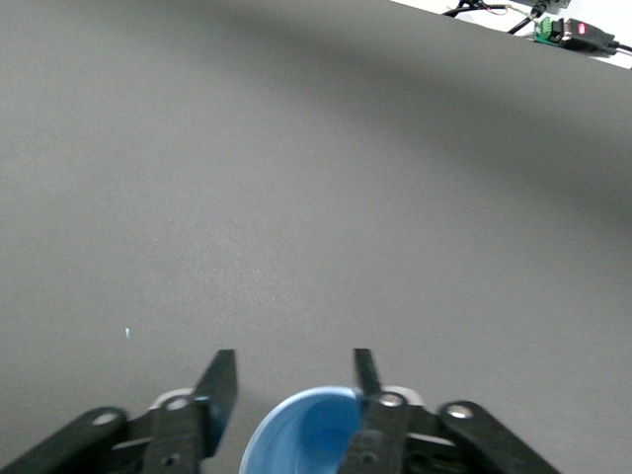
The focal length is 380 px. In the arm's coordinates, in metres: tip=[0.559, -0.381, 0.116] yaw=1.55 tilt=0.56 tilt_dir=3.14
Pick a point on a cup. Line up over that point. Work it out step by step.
Cup: pixel (306, 434)
Spot straight below the gripper: (297, 388)
Gap right in the picture: about 0.002 m
Gap up in the picture: about -0.019 m
Picture right, in the arm's axes = (cos(yaw), sin(yaw)) = (cos(1.55), sin(1.55)) = (0.021, 1.000)
Picture up, in the arm's axes = (-sin(yaw), cos(yaw)) = (-1.000, 0.021)
Move = gap right * picture right + gap up * picture up = 0.002 * (0.021, 1.000) + (-0.019) * (-1.000, 0.021) = (0.019, 0.002) m
Target = tip + move = (0.559, -0.381) + (0.019, 0.002) = (0.578, -0.379) m
Distance to move = sqrt(0.019^2 + 0.002^2) = 0.019 m
Lined up to begin with (within 0.02 m)? 0.019 < 0.02, so yes
